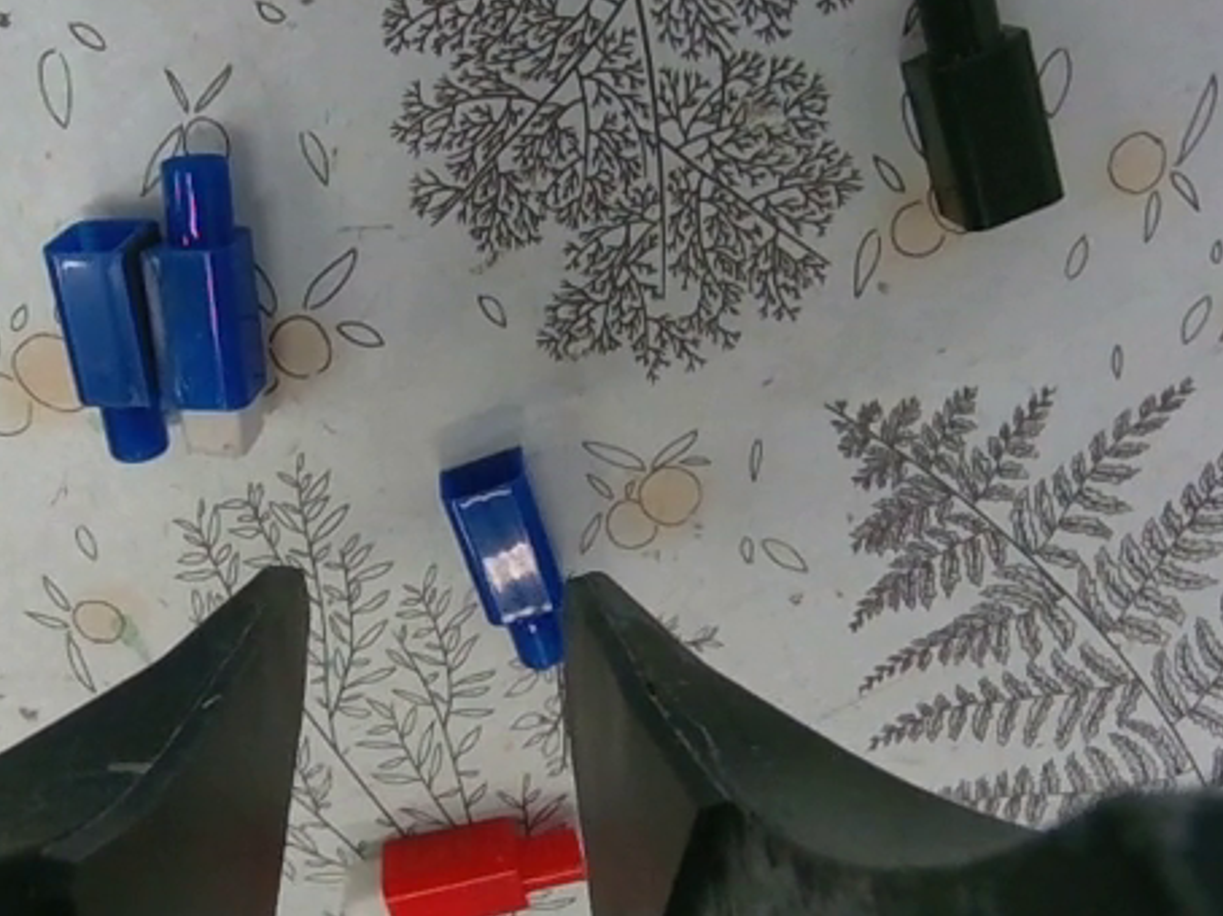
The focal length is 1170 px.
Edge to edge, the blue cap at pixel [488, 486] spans 1.3 centimeters.
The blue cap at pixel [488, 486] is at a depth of 17.1 centimeters.
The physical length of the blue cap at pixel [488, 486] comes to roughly 3.4 centimeters.
